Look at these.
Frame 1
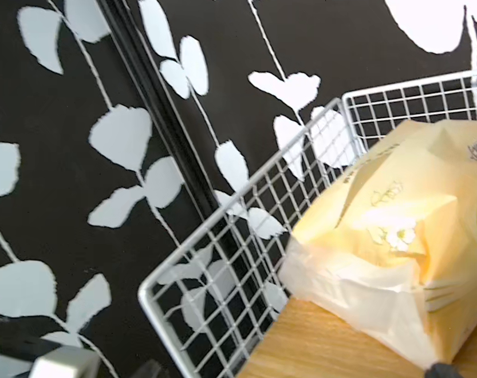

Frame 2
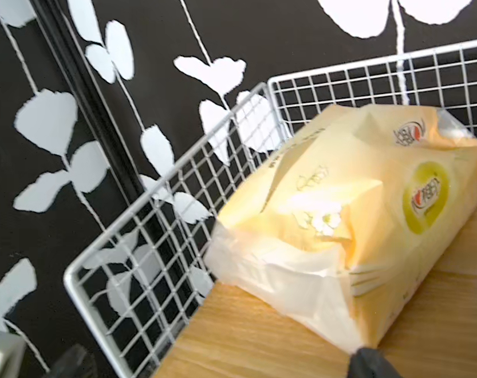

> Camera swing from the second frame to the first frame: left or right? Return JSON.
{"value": "left"}
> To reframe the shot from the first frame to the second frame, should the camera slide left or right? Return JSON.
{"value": "right"}
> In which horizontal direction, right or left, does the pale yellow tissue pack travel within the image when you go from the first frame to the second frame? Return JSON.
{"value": "left"}
